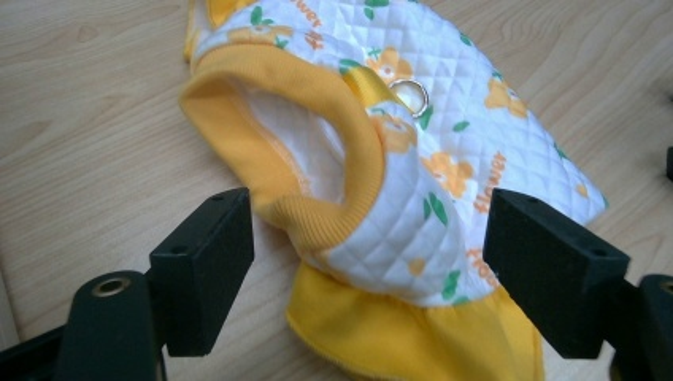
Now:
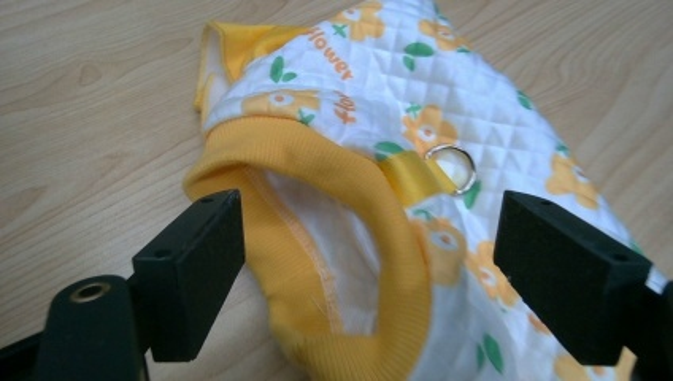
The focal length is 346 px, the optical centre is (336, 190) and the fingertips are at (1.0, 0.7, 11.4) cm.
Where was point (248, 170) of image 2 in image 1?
[233, 97]
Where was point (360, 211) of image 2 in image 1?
[327, 113]
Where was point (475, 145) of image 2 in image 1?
[427, 77]
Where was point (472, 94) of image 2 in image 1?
[422, 35]
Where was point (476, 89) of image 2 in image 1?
[425, 30]
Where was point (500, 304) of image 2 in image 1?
[451, 195]
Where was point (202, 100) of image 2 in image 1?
[191, 49]
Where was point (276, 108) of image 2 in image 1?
[257, 35]
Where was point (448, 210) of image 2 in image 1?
[401, 112]
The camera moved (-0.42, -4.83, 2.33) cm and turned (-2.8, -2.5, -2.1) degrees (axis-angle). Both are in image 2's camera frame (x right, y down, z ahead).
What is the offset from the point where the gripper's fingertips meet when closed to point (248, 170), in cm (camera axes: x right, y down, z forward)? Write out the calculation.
Same point in image 1: (233, 97)
Lens distortion: small
With the camera's turn undone = (233, 97) rotated by (2.8, 2.5, 2.1) degrees = (252, 76)
Parallax in y = 76 - 170 = -94 px
Pixels from centre = 76 - 190 = -114 px
Depth = (focal length × move down - pixels from centre × move ahead) / parallax = (346 × (-4.83) - (-114) × 2.33) / (-94) = (-1671.18 - (-265.62)) / (-94) = -1405.56 / (-94) = 15.0 cm
Right of the camera = (x - centre x) × depth / focal length = (248 - 336) × 15.0 / 346 = -3.8 cm
Down from the camera = (y - centre y) × depth / focal length = (170 - 190) × 15.0 / 346 = -0.9 cm
From the fingertips = (right, down, depth) - fingertips = (-3.8, -0.9, 15.0) - (1.0, 0.7, 11.4) = (-4.8, -1.6, 3.6) cm
Between the fingers? no
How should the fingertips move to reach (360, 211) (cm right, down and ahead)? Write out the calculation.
Same point in image 1: (327, 113)
Lens distortion: small
With the camera's turn undone = (327, 113) rotated by (2.8, 2.5, 2.1) degrees = (345, 95)
Parallax in y = 95 - 211 = -116 px
Pixels from centre = 95 - 190 = -95 px
Depth = (focal length × move down - pixels from centre × move ahead) / parallax = (346 × (-4.83) - (-95) × 2.33) / (-116) = (-1671.18 - (-221.35)) / (-116) = -1449.83 / (-116) = 12.5 cm
Right of the camera = (x - centre x) × depth / focal length = (360 - 336) × 12.5 / 346 = 0.9 cm
Down from the camera = (y - centre y) × depth / focal length = (211 - 190) × 12.5 / 346 = 0.8 cm
From the fingertips = (right, down, depth) - fingertips = (0.9, 0.8, 12.5) - (1.0, 0.7, 11.4) = (-0.1, 0.1, 1.1) cm
Between the fingers? maybe
